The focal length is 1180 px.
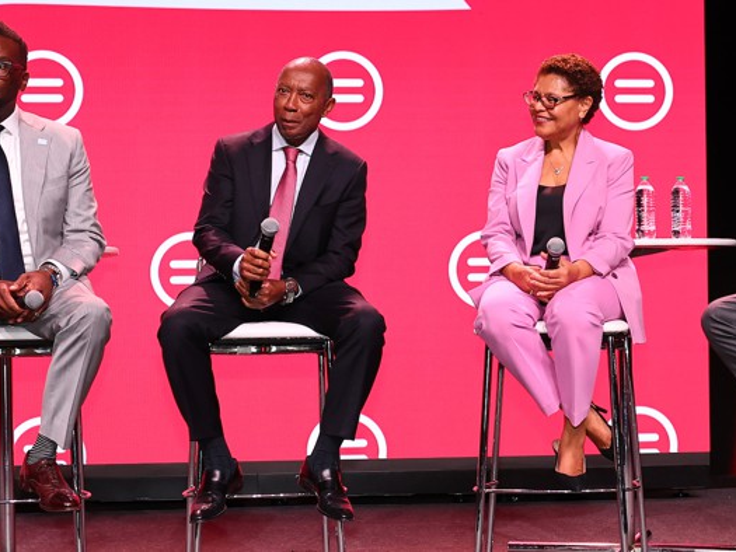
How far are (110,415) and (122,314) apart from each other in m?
0.43

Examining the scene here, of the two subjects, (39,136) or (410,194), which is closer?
(39,136)

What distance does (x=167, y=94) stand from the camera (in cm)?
506

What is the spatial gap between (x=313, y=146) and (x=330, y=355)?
786 mm

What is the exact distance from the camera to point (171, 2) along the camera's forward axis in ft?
16.6

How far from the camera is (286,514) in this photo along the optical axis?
4.80 m

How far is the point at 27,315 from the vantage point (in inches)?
133

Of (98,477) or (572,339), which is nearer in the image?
(572,339)

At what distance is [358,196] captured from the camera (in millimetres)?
3907

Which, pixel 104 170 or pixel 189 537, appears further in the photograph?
pixel 104 170

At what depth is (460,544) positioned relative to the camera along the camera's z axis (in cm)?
419

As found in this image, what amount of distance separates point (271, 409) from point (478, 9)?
1953 mm

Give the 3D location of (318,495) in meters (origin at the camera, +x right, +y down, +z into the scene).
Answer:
(-0.14, 0.62, 3.33)

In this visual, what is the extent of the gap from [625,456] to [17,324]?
181cm

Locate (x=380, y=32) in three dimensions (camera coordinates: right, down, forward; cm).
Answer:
(6, -105, 510)

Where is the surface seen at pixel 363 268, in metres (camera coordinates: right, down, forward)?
(-0.02, -0.03, 5.10)

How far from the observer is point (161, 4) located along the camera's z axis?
5.06 meters

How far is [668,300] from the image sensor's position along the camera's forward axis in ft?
16.8

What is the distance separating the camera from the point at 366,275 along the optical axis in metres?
5.10

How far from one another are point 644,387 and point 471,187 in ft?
3.81

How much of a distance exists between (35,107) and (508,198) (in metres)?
2.21
